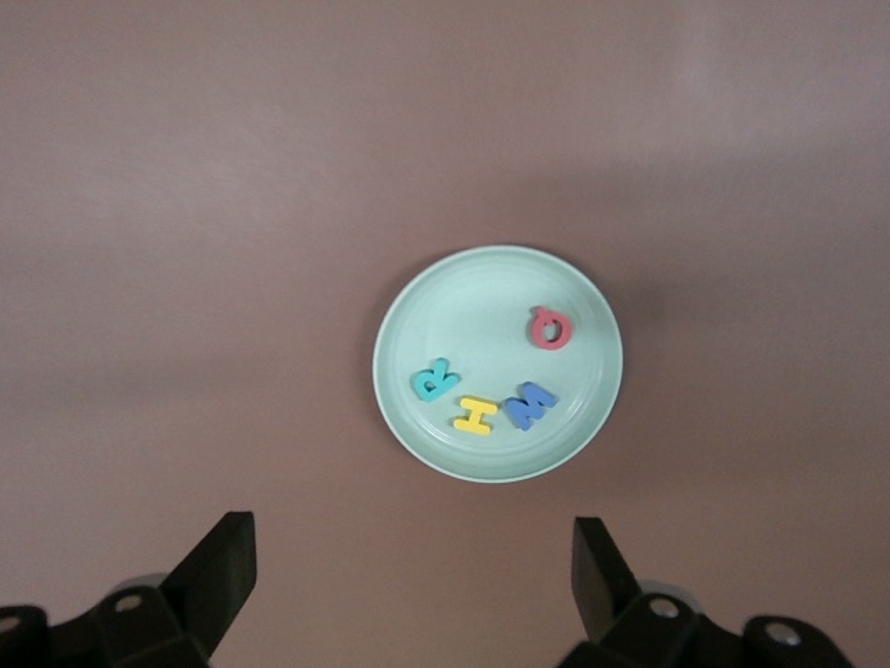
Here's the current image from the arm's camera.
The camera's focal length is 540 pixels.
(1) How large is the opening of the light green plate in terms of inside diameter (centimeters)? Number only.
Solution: 19.1
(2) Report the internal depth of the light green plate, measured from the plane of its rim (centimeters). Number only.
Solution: 2.4
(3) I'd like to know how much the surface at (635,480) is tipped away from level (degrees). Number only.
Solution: 0
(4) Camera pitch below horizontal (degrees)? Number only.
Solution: 74
